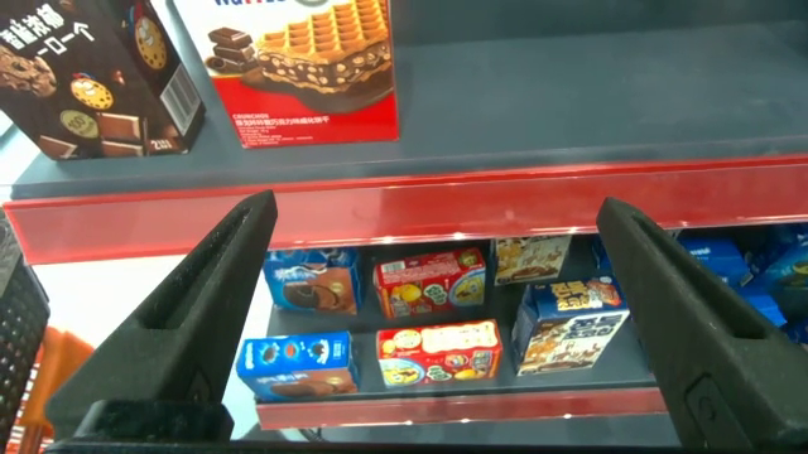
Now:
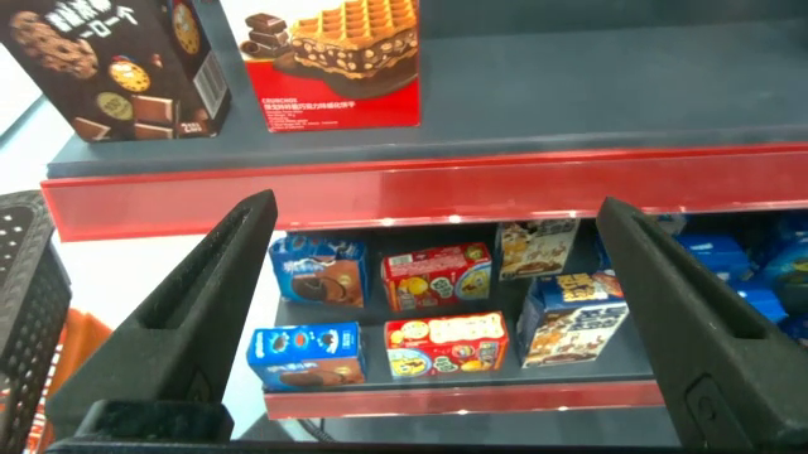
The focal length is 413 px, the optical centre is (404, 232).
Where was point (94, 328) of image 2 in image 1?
[73, 346]
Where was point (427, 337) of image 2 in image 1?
[419, 346]
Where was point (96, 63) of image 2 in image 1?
[54, 81]
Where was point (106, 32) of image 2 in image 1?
[62, 49]
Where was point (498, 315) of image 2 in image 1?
[491, 324]
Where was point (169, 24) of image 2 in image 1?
[131, 39]
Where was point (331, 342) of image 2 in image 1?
[322, 352]
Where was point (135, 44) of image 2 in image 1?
[94, 61]
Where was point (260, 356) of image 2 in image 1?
[250, 367]
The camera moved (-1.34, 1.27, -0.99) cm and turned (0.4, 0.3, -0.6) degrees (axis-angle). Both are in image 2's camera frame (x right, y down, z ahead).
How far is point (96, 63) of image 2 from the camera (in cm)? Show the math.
Same point in image 1: (54, 81)
Lens distortion: small
Corrected for the turn = (54, 81) rotated by (-0.4, -0.3, 0.6) degrees = (53, 80)
Shift in x = 53 - 96 = -43 px
Pixels from centre = 53 - 404 = -351 px
Depth = (focal length * move right - pixels from centre * move ahead) / shift = (413 * (-1.34) - (-351) * (-0.99)) / (-43) = (-553.42 - 347.49) / (-43) = -900.91 / (-43) = 21.0 cm
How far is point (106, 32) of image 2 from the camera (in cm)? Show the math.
Same point in image 1: (62, 49)
Lens distortion: small
Corrected for the turn = (62, 49) rotated by (-0.4, -0.3, 0.6) degrees = (61, 48)
Shift in x = 61 - 106 = -45 px
Pixels from centre = 61 - 404 = -343 px
Depth = (focal length * move right - pixels from centre * move ahead) / shift = (413 * (-1.34) - (-343) * (-0.99)) / (-45) = (-553.42 - 339.57) / (-45) = -892.99 / (-45) = 19.8 cm
